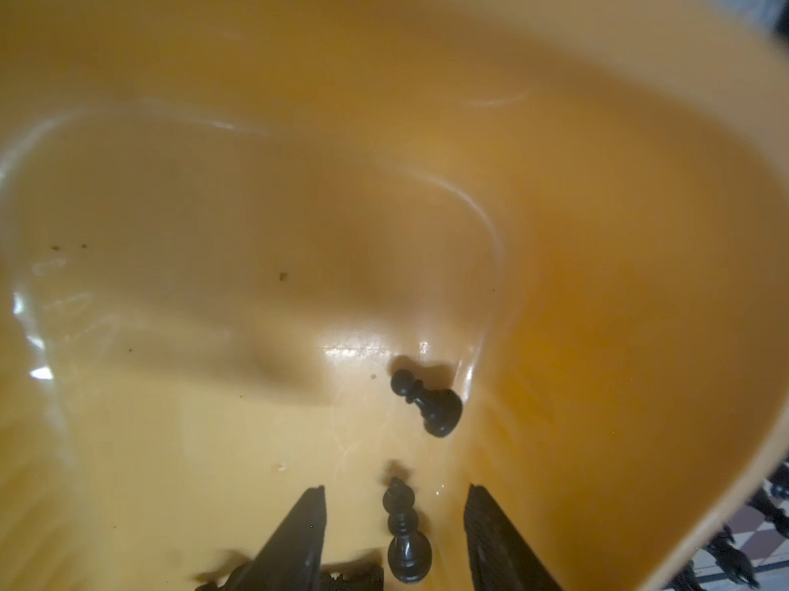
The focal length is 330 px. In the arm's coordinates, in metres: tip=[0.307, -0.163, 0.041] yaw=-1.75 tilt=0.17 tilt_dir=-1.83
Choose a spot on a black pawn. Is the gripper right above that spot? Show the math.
Black pawn: at (440, 405)
Going straight down, the gripper lands at: (378, 421)
Offset right in the picture ≈ 0.020 m
Offset up in the picture ≈ 0.011 m
Picture right, in the arm's axes = (cos(yaw), sin(yaw)) = (cos(-1.75), sin(-1.75)) = (-0.178, -0.984)
Picture up, in the arm's axes = (-sin(yaw), cos(yaw)) = (0.984, -0.178)
Move = offset right · picture right + offset up · picture up = 0.020 · (-0.178, -0.984) + 0.011 · (0.984, -0.178) = (0.007, -0.022) m
Goal = tip + move = (0.307, -0.163) + (0.007, -0.022) = (0.314, -0.185) m
Distance to move = √(0.007² + (-0.022)²) = 0.023 m
Lined up (within 0.02 m)? 0.023 ≥ 0.02, so no
